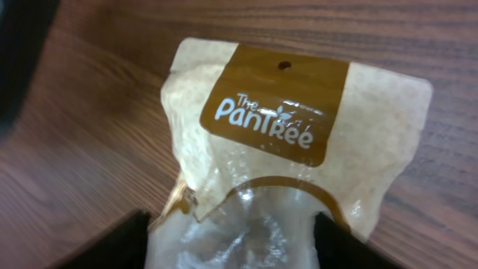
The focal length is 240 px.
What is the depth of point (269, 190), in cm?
14.0
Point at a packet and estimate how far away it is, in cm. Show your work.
Location: (296, 126)
Opposite edges: (174, 153), (394, 178)
Apparent size = √((394 − 174)² + (178 − 153)²) = 221 px
True size ≈ 13.2 cm
Distance from the camera = focal length × true size ÷ apparent size = 240 × 13.2 ÷ 221 = 14.3 cm
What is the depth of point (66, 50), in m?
0.262
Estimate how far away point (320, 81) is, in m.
0.146
